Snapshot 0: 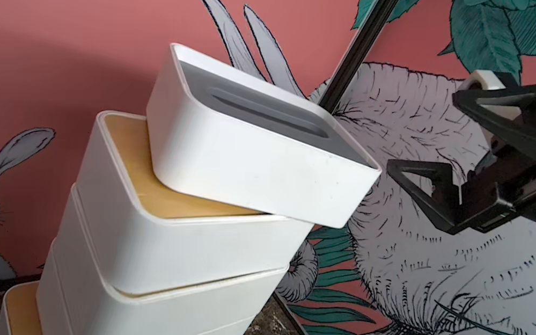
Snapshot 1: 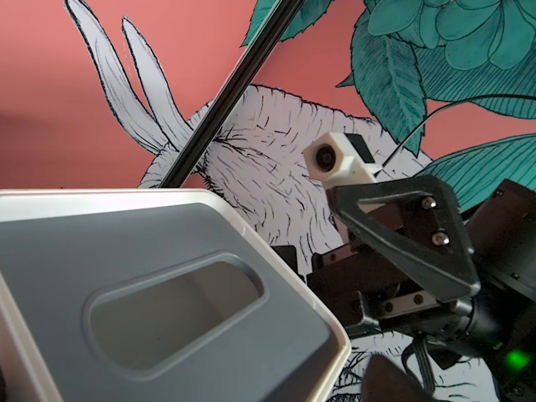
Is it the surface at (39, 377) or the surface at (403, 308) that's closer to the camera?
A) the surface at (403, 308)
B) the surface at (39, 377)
B

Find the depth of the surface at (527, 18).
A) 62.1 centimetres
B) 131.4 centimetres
A

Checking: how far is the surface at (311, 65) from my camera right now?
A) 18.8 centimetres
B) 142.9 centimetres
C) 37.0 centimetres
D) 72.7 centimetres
D

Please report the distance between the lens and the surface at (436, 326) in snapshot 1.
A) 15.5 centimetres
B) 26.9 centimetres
B

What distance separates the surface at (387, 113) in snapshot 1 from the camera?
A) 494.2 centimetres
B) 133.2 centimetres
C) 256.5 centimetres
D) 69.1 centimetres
D

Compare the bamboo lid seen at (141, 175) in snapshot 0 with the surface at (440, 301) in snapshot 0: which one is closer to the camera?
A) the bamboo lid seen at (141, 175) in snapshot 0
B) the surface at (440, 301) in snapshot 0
A

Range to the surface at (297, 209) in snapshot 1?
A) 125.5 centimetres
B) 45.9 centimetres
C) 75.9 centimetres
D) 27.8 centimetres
C

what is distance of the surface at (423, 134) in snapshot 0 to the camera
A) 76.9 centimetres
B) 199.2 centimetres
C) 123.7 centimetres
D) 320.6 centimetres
A

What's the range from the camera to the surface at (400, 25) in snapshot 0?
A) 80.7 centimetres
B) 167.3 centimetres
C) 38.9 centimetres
A

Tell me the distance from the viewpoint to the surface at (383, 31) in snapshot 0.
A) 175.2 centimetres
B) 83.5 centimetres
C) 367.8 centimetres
B

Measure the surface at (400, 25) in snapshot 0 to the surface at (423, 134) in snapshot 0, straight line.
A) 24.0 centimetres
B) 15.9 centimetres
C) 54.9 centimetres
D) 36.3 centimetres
A

